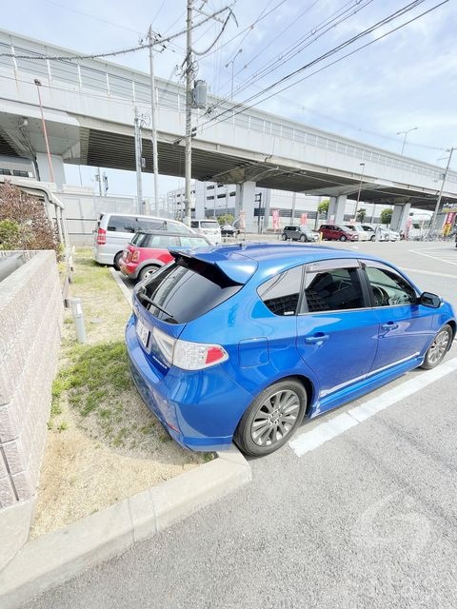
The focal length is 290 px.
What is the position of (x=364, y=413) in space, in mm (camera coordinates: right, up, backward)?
(1378, -1107, -2902)

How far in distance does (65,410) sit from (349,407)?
280cm

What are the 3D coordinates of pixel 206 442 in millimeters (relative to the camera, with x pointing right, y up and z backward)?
(-156, -964, -1988)

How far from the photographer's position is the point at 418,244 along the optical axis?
3175cm

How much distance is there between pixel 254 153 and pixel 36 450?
29.1 m

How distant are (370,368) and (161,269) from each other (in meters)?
2.29

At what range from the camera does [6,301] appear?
67.3 inches

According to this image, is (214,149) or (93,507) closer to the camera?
(93,507)

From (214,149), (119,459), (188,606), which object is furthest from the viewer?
(214,149)

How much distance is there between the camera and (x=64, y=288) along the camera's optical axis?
5316mm

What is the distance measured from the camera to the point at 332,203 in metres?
46.5

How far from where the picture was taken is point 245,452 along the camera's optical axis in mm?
2225

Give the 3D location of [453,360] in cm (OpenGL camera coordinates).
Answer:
(324, -80, -411)

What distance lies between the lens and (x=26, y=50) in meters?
17.4

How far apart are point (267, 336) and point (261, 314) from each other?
0.53ft

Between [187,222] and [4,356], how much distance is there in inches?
542

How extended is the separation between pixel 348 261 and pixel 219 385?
173 cm

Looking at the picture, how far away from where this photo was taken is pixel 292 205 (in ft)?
205

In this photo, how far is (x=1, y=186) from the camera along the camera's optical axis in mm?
6020

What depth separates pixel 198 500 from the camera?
1880 mm

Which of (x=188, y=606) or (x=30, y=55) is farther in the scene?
(x=30, y=55)

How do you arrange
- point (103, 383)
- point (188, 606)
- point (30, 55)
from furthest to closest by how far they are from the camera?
1. point (30, 55)
2. point (103, 383)
3. point (188, 606)

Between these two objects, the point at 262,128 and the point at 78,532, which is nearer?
the point at 78,532
